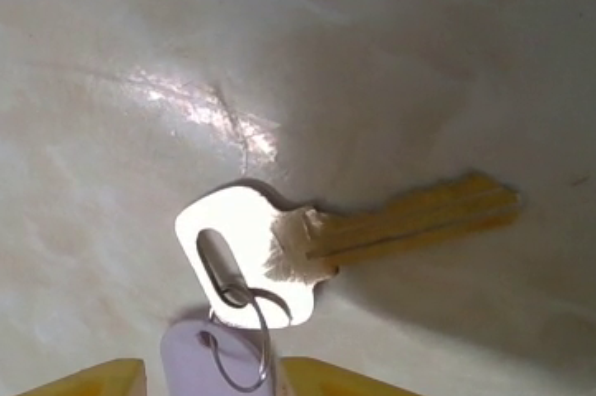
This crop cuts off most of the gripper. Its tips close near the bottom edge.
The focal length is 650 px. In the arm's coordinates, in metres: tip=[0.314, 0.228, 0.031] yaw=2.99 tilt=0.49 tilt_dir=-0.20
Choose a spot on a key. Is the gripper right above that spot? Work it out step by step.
Key: pixel (286, 251)
Going straight down, the gripper lands at: (269, 307)
Gap right in the picture ≈ 0.002 m
Gap up in the picture ≈ 0.011 m
Picture right, in the arm's axes = (cos(yaw), sin(yaw)) = (cos(2.99), sin(2.99)) = (-0.989, 0.151)
Picture up, in the arm's axes = (-sin(yaw), cos(yaw)) = (-0.151, -0.989)
Move = gap right × picture right + gap up × picture up = 0.002 × (-0.989, 0.151) + 0.011 × (-0.151, -0.989) = (-0.004, -0.011) m
Goal = tip + move = (0.314, 0.228) + (-0.004, -0.011) = (0.310, 0.217) m
Distance to move = √((-0.004)² + (-0.011)²) = 0.012 m
Lined up (within 0.02 m)? 0.012 < 0.02, so yes
